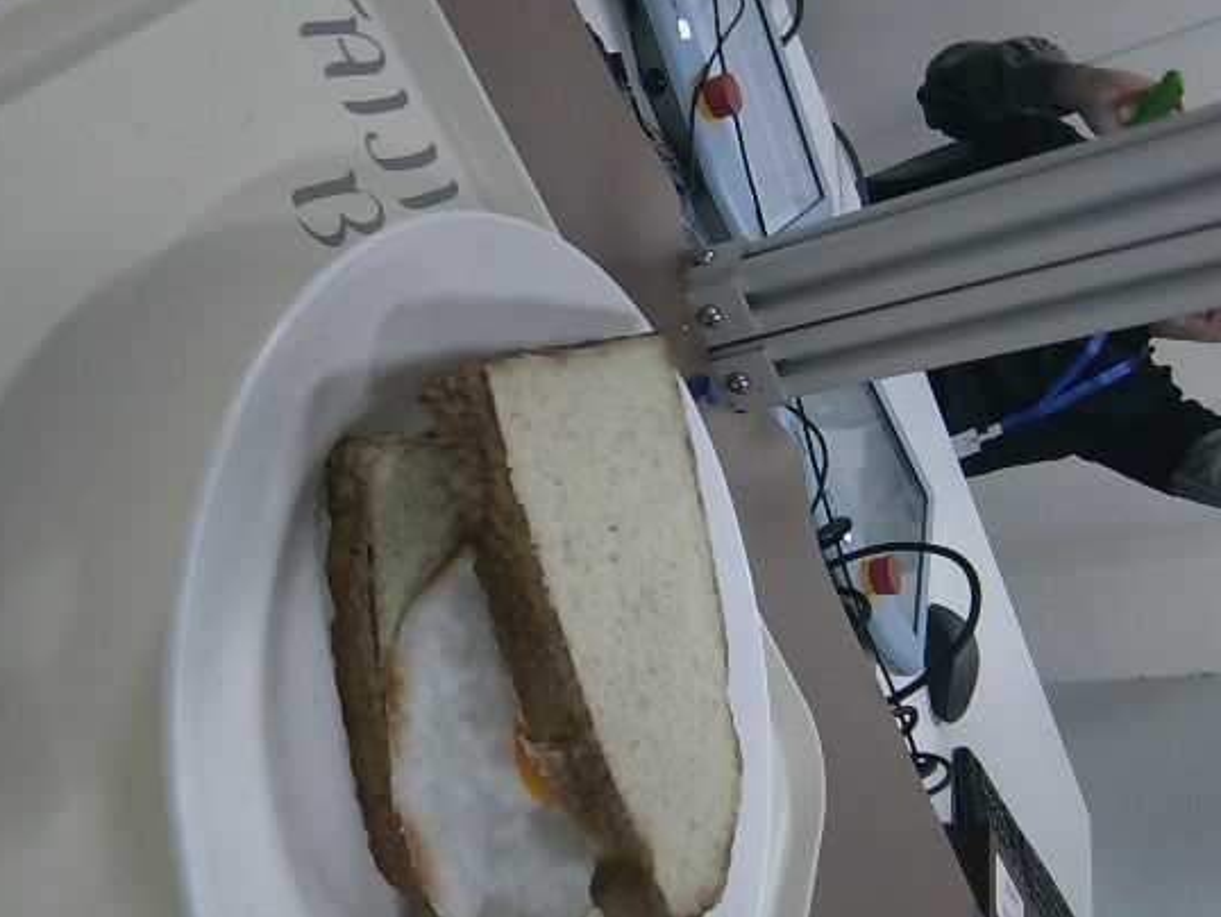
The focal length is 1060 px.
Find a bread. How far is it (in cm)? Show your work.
Position in the image: (568, 446)
Edges: (539, 352), (711, 907)
Span in pixels = √((711 - 539)² + (907 - 352)²) = 581 px
True span ≈ 13.1 cm
Depth = focal length · true span / span in pixels = 1060 · 13.1 / 581 = 23.9 cm
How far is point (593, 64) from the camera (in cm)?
39.9
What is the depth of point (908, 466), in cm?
96.3
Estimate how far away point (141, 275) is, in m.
0.21
